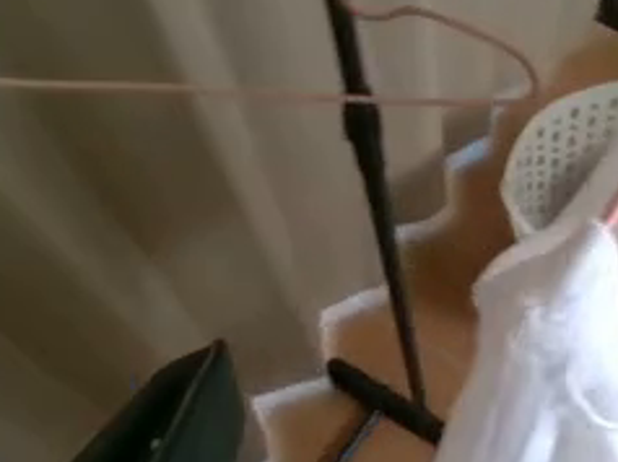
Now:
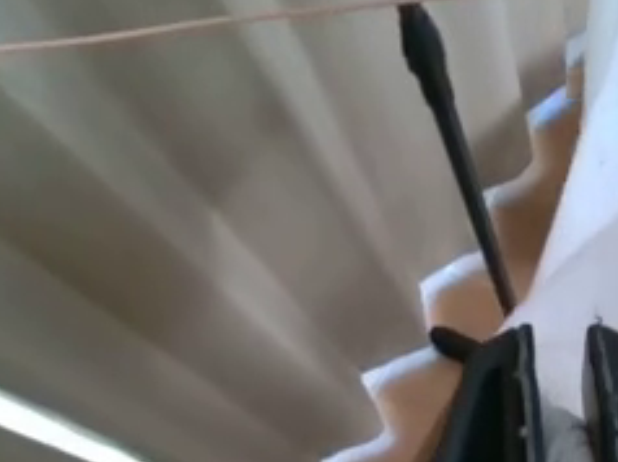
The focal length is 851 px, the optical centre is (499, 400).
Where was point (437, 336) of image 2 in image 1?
[333, 368]
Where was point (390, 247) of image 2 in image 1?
[298, 281]
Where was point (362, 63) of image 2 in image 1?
[293, 105]
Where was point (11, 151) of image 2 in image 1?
out of view
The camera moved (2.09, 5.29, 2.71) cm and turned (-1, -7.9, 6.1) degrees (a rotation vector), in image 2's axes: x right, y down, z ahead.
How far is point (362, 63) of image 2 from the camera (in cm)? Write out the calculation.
In image 1: (293, 105)
Lens distortion: small
Without the rotation = (293, 105) rotated by (1, 7.9, -6.1) degrees = (383, 113)
Shift in y = 113 - 63 = 50 px
Pixels from centre = 113 - 400 = -287 px
Depth = (focal length · move down - pixels from centre · move ahead) / shift = (851 · 5.29 - (-287) · 2.71) / 50 = (4501.79 - (-777.77)) / 50 = 5279.56 / 50 = 105.6 cm
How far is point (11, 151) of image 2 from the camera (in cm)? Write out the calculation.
In image 1: out of view, so can't triangulate
Depth by eye ≈ 68.1 cm
